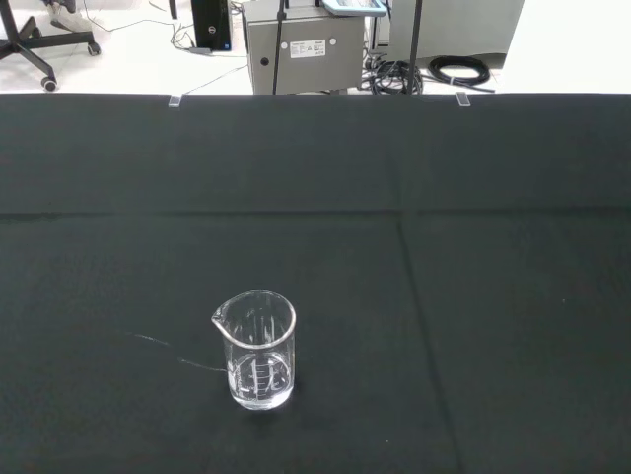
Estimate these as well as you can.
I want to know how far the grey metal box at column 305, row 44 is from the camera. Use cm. Around 192.1cm.
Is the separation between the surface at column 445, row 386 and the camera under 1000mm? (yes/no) Yes.
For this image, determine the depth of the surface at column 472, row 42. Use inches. Around 100.2in.
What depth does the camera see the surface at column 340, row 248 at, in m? Around 0.754m.
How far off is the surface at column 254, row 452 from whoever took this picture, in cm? Around 54.2cm.
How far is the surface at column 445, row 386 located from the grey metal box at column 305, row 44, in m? Around 1.532m.
